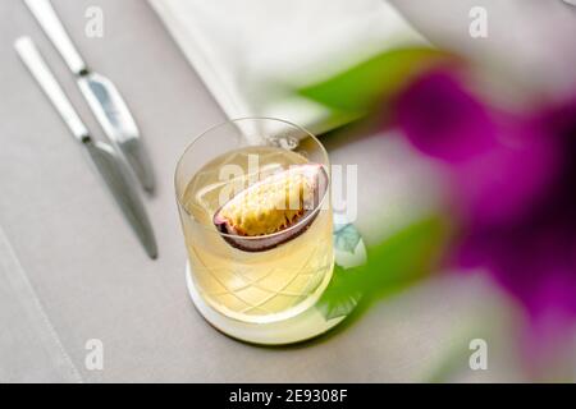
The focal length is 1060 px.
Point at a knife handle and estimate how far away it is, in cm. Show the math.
Location: (50, 86)
Endpoints: (18, 38), (85, 138)
Size in the image = sqrt((85 - 18)**2 + (138 - 38)**2) = 120 px
Actual size ~ 8.8 cm
Distance from the camera = focal length * actual size / size in the image = 1060 * 8.8 / 120 = 77.7 cm
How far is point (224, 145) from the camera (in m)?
0.63
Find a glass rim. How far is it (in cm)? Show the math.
Location: (256, 118)
Endpoints: (174, 171), (330, 180)
Size in the image = sqrt((330 - 174)**2 + (180 - 171)**2) = 156 px
Actual size ~ 8.3 cm
Distance from the camera = focal length * actual size / size in the image = 1060 * 8.3 / 156 = 56.4 cm
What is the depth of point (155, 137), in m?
0.74
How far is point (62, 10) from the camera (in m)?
0.82
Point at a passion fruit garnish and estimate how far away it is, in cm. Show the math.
Location: (273, 208)
Endpoints: (224, 237), (327, 178)
Size in the image = sqrt((327 - 224)**2 + (237 - 178)**2) = 119 px
Actual size ~ 5.9 cm
Distance from the camera = focal length * actual size / size in the image = 1060 * 5.9 / 119 = 52.6 cm
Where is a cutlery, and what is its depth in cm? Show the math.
Location: (91, 147)
Endpoints: (19, 40), (155, 257)
Size in the image = sqrt((155 - 19)**2 + (257 - 40)**2) = 256 px
Actual size ~ 17.5 cm
Distance from the camera = focal length * actual size / size in the image = 1060 * 17.5 / 256 = 72.5 cm
